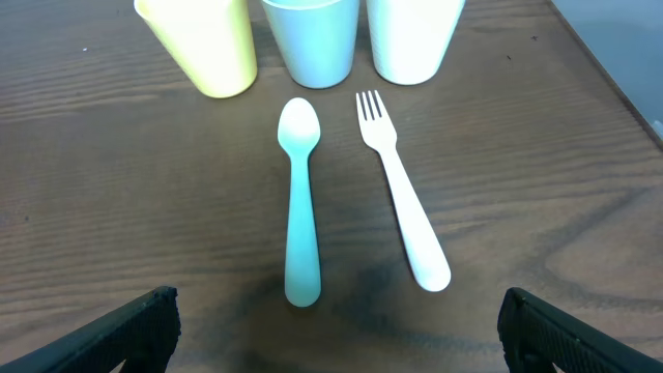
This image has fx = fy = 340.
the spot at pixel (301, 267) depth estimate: 211 millimeters.
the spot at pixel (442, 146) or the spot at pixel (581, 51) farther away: The spot at pixel (581, 51).
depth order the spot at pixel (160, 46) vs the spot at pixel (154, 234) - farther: The spot at pixel (160, 46).
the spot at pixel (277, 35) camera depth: 252 millimeters.
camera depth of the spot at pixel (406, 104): 279 millimeters.
